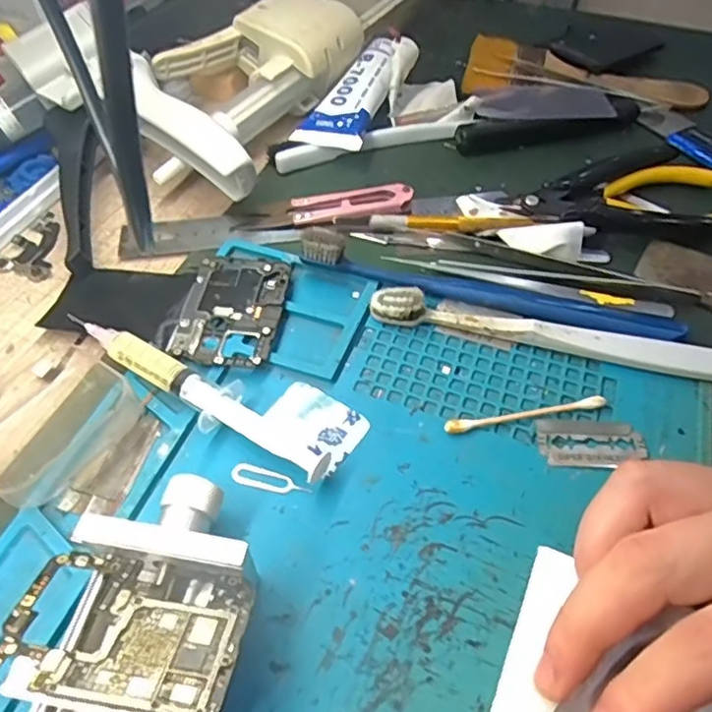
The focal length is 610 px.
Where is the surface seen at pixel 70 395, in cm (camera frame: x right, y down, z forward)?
(-12.8, 1.8, 27.3)

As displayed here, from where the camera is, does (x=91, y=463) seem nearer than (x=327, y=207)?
Yes

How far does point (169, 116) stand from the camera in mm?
328

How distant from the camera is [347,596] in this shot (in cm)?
21.6

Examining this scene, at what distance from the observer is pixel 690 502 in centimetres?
19.0

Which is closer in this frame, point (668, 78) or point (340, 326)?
point (340, 326)

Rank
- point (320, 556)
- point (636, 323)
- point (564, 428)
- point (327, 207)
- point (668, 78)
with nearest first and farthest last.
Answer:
point (320, 556)
point (564, 428)
point (636, 323)
point (327, 207)
point (668, 78)

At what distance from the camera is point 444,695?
0.20m

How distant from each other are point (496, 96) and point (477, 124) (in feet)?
0.15

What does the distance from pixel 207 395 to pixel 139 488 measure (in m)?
0.04

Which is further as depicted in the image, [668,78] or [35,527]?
[668,78]

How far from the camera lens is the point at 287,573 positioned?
22.1cm

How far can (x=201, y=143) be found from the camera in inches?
12.68

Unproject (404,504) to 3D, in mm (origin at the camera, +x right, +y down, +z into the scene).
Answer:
(19, 58, 238)

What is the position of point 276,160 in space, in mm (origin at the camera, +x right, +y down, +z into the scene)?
(-48, -119, 370)

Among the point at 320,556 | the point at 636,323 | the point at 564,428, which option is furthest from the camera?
the point at 636,323

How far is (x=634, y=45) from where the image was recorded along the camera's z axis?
45.4cm

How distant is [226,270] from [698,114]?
33.1 centimetres

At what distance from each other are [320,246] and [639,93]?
0.884 feet

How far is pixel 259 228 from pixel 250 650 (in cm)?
21.9

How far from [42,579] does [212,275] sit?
16.3cm

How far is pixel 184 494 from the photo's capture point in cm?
21.5

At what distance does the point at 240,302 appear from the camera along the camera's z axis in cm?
29.7
